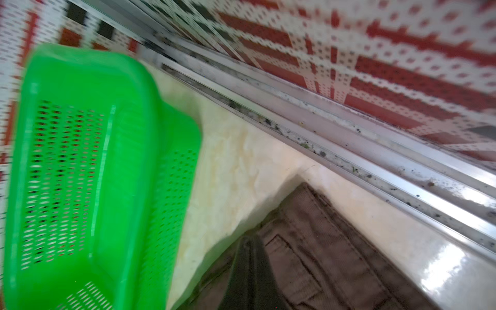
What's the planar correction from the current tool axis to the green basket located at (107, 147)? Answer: 24.7 cm left, 3.9 cm down.
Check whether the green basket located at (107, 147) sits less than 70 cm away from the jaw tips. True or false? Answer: True.
